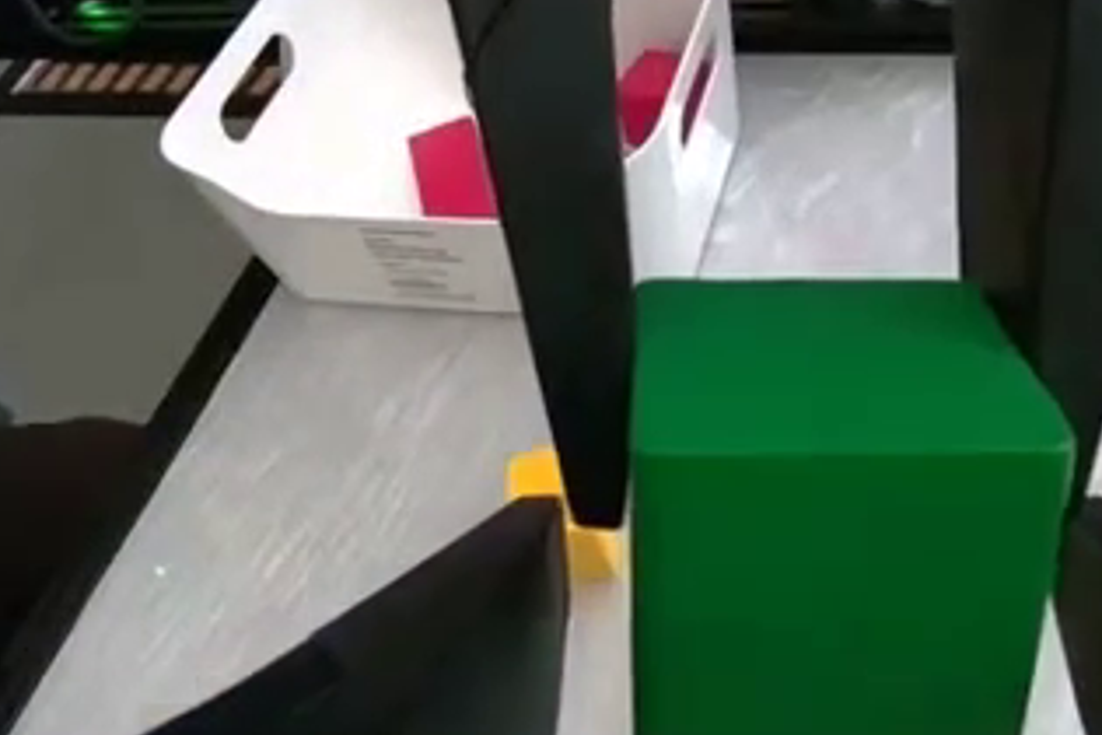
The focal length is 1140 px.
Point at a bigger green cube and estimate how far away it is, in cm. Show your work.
Pixel: (844, 547)
Endpoints: (631, 537), (1061, 537)
Apparent span = 1061 - 631 = 430 px
True span ~ 2.9 cm
Distance from the camera = focal length * true span / apparent span = 1140 * 2.9 / 430 = 7.7 cm
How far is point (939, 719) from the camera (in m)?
0.084
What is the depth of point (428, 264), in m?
0.425
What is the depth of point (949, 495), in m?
0.075
